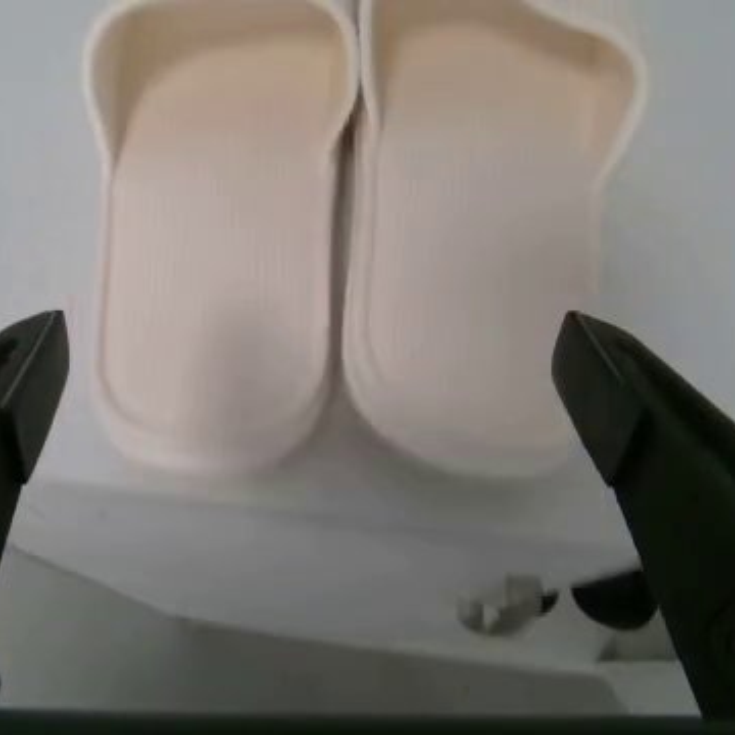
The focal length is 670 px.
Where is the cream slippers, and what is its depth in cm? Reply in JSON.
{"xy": [325, 225], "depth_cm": 23.6}
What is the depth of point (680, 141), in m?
0.282
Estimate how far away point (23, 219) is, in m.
0.262
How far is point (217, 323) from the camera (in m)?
0.223
